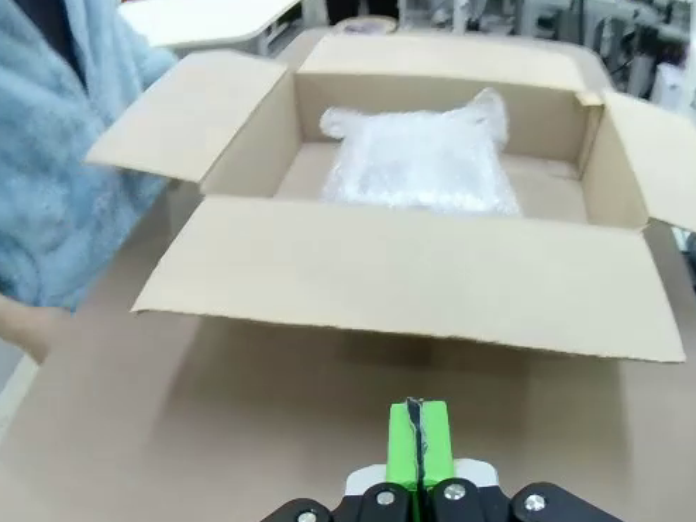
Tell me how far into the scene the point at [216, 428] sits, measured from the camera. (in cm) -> About 36.1 cm.
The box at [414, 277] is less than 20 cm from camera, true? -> No.
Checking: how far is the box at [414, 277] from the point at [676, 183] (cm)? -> About 26.7 cm.
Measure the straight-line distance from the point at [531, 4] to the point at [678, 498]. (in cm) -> About 220.5 cm.
